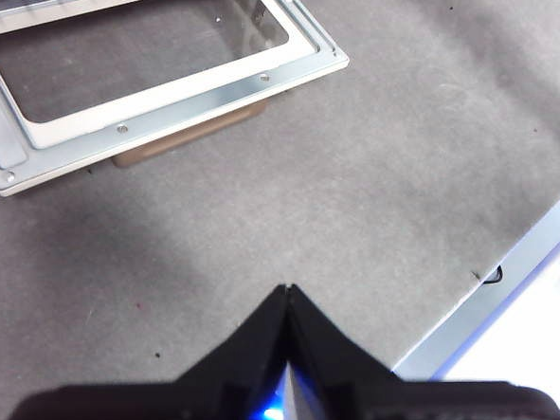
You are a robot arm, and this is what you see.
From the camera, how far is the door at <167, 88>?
I'd estimate 338mm.
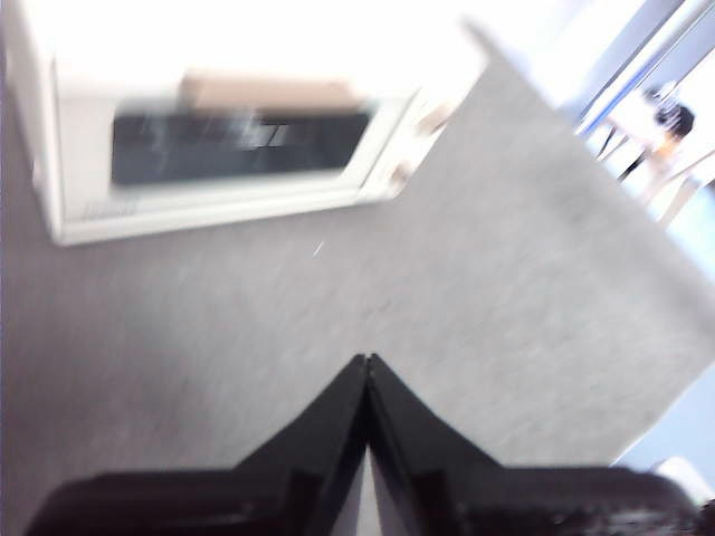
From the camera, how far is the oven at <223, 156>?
I'd estimate 431mm.
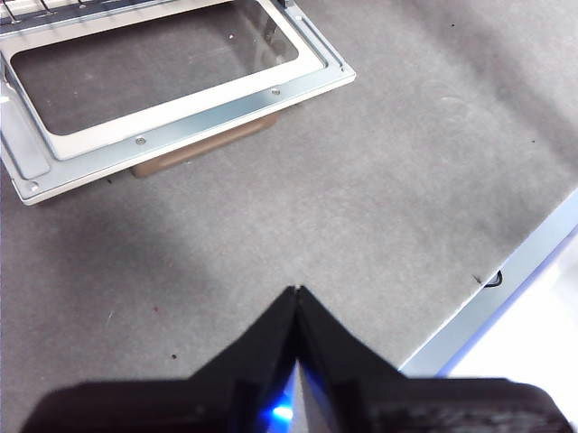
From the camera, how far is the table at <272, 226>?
I'd estimate 353mm.
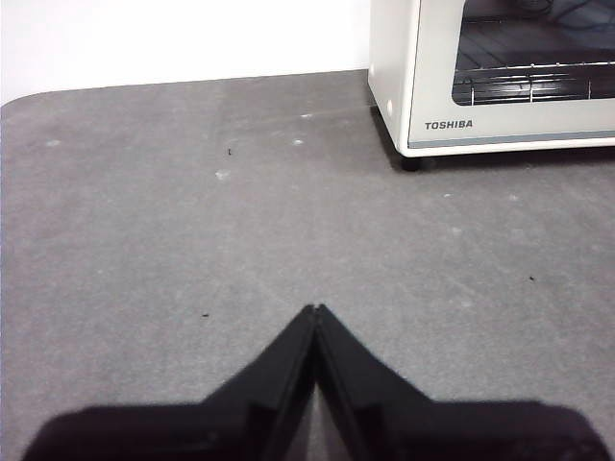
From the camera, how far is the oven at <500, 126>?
I'd estimate 382mm.
